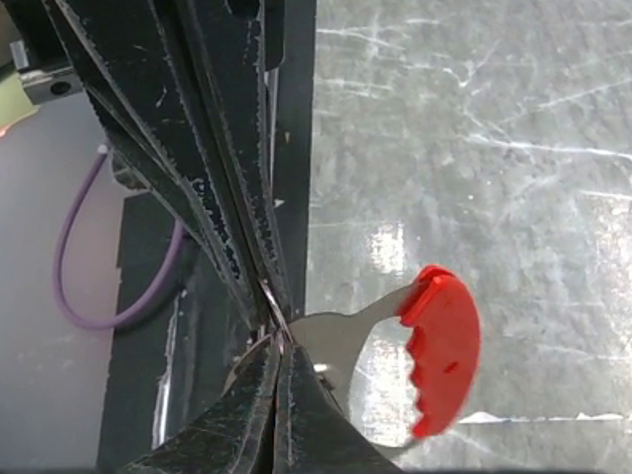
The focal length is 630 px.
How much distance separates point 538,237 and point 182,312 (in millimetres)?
256

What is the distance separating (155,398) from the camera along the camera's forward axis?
442 mm

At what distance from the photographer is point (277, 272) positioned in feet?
0.515

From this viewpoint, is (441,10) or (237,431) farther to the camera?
(441,10)

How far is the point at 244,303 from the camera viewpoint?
15.9 centimetres

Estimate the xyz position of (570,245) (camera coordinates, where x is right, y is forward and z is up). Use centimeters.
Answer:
(15.8, 39.1, -0.6)

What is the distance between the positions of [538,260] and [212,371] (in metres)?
0.232

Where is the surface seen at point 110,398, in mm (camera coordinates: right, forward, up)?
(-153, 456, -121)

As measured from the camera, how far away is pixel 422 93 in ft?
1.569

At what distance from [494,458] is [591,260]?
0.134 metres

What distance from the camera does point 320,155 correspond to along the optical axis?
48.7cm

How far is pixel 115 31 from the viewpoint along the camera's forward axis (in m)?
0.128

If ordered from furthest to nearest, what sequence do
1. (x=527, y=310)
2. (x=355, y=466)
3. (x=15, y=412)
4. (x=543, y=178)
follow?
(x=15, y=412) → (x=543, y=178) → (x=527, y=310) → (x=355, y=466)

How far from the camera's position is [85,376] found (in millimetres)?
472

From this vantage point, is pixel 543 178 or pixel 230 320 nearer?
pixel 543 178

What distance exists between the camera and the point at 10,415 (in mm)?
482

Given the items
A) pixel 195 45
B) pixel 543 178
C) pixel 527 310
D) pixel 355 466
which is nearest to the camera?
pixel 355 466

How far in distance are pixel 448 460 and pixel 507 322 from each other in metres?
0.091

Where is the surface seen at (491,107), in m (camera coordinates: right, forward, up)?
(0.124, 0.452, 0.091)

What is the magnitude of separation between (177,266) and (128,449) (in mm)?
140

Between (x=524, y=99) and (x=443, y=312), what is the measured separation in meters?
0.304

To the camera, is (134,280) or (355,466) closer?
(355,466)

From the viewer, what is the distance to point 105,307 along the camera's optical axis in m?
0.493
